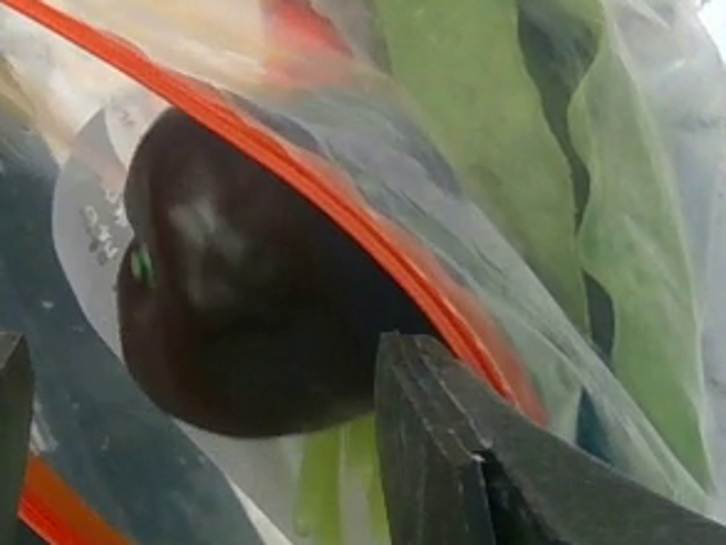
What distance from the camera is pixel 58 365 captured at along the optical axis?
1.357ft

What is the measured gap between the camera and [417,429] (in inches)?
4.64

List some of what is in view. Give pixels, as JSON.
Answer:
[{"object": "green leafy pod", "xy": [536, 90]}]

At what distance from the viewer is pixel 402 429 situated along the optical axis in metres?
0.130

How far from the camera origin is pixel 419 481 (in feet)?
0.396

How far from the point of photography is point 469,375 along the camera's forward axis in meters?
0.124

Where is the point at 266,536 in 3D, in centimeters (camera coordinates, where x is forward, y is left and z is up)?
(36.9, 3.4, -9.0)

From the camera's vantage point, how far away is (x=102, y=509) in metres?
0.401

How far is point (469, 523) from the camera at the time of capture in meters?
0.096

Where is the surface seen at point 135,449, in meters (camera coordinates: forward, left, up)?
(0.395, 0.085, -0.065)

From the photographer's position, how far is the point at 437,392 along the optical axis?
119mm
